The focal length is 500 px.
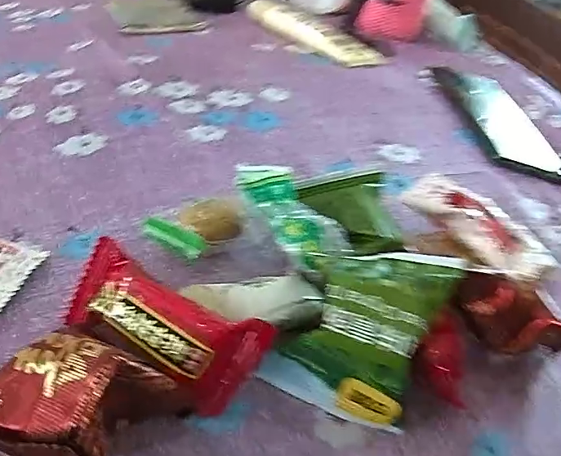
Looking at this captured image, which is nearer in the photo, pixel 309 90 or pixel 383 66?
pixel 309 90

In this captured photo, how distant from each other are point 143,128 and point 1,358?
0.555 feet

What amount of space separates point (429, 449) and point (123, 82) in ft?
0.970

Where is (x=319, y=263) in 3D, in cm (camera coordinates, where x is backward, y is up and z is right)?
(-17.3, -1.2, 1.3)

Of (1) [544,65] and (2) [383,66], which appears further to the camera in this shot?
(1) [544,65]

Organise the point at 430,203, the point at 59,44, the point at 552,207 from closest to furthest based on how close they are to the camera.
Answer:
1. the point at 430,203
2. the point at 552,207
3. the point at 59,44

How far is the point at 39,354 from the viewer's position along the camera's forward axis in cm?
11.6

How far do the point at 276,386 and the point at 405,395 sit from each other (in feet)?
0.151

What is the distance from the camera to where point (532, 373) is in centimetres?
18.3

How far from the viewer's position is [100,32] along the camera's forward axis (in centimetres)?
43.2

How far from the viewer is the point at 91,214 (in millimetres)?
215

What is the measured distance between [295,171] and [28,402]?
190 millimetres

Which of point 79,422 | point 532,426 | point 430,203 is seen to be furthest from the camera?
point 430,203

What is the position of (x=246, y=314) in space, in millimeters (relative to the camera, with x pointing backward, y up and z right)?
(-158, -28, -11)

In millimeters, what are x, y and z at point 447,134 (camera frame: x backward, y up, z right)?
(-348, 72, 121)

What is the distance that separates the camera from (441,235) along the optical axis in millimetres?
230

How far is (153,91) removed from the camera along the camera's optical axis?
0.323m

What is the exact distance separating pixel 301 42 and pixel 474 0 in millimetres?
1088

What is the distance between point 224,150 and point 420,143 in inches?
5.27

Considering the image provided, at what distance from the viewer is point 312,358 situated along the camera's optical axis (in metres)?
0.152

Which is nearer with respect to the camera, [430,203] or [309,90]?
[430,203]

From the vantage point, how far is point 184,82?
0.340 meters

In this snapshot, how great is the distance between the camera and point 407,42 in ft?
1.736
